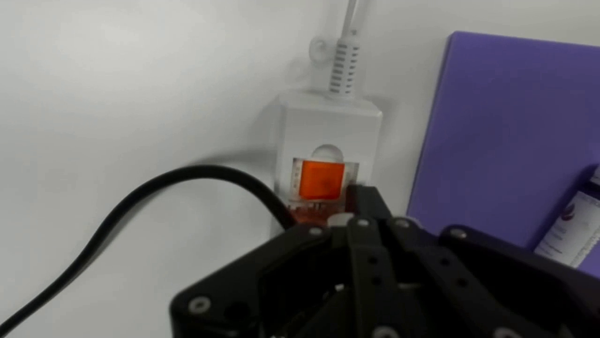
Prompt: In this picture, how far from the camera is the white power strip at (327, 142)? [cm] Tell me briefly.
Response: Somewhere near 16.6 cm.

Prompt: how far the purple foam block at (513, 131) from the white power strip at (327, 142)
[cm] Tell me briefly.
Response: 12.8 cm

